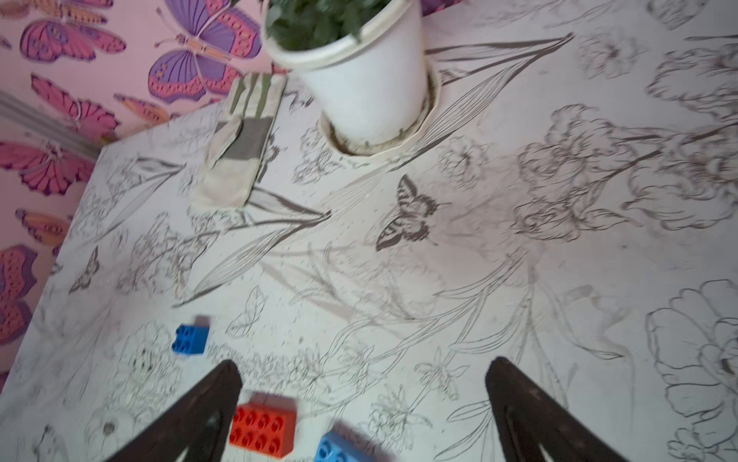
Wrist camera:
> how far in front of the tool tip is the small blue brick located at (x=188, y=343), along the approach
1. 13.7 inches
2. 6.3 inches
2
> In this wrist-cam shot, is the small blue brick located at (x=188, y=343) on the left or the right side of the fingers?
1. right
2. left
2
